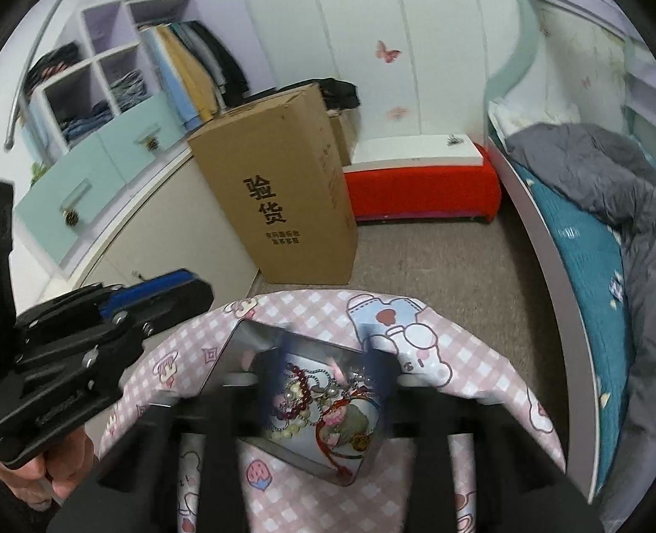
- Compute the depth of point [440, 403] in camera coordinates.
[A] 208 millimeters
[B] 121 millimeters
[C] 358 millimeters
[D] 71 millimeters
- D
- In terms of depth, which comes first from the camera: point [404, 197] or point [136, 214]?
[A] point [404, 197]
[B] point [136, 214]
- B
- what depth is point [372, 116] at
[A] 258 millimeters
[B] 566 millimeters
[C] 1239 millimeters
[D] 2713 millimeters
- C
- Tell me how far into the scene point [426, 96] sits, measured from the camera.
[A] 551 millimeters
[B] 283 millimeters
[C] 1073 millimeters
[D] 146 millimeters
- C
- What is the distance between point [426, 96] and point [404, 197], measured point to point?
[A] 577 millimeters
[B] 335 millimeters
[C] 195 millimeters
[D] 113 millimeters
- A
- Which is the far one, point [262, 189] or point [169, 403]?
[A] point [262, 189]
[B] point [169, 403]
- A
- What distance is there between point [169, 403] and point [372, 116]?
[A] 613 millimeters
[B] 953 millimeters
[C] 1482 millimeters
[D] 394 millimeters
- C
